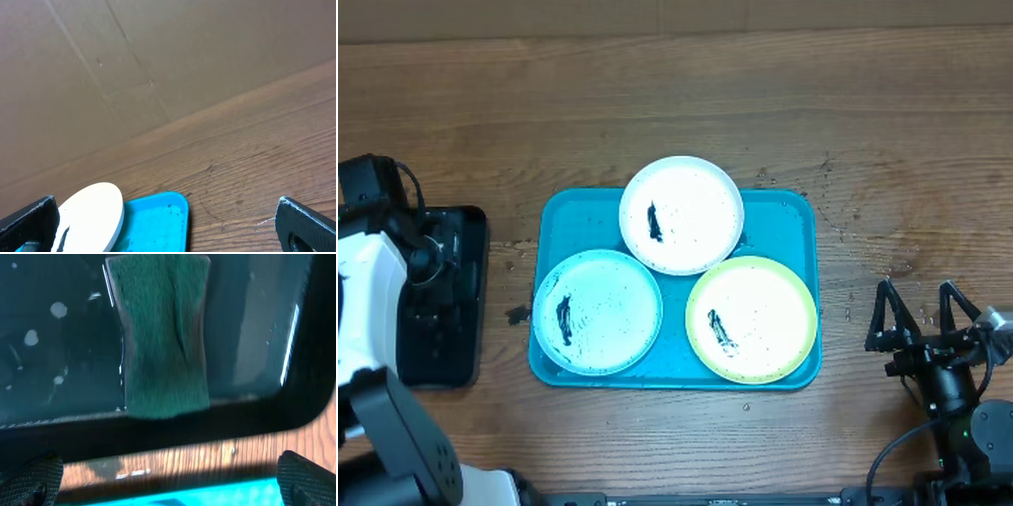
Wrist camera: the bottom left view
<question>am i right that the surface at (x=167, y=288) is further from camera than the surface at (x=110, y=349)
Reply YES or NO.</question>
<answer>NO</answer>
<question>Estimate how far from the lens the black tray at pixel (x=155, y=432) is.</question>
<answer>about 15.4 cm</answer>
<question>how far away is the surface at (x=102, y=402) from the camera in this shot</question>
<answer>about 16.2 cm</answer>
<question>Am I right that the surface at (x=213, y=442) is closer to the camera than the surface at (x=288, y=481), or not? Reply YES or NO.</question>
<answer>NO</answer>
<question>what is distance of the surface at (x=292, y=293) to the camera</question>
<answer>about 15.5 cm</answer>
<question>Compute the norm of the vector from the black tray at pixel (x=155, y=432) to the surface at (x=167, y=288).</question>
<answer>about 9.1 cm</answer>
<question>Range to the surface at (x=76, y=417)?</question>
<answer>about 16.2 cm</answer>
